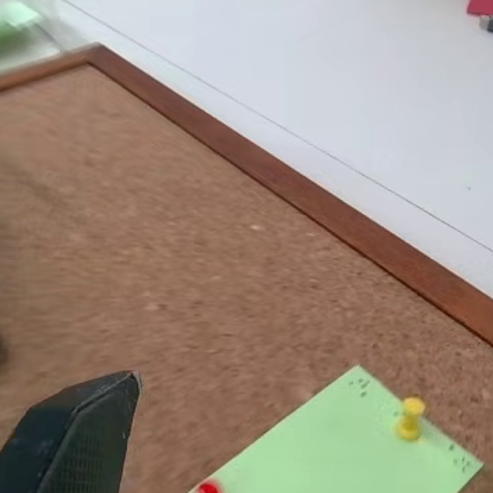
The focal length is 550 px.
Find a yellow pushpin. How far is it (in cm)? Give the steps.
Pixel: (412, 407)
Endpoints: (406, 438), (417, 398)
Size in the image = √((417 − 406)² + (438 − 398)²) = 41 px
True size ≈ 1.3 cm
Distance from the camera = focal length × true size / size in the image = 550 × 1.3 / 41 = 17.4 cm
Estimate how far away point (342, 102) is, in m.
0.34
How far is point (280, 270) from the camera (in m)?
0.22
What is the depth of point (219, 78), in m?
0.35
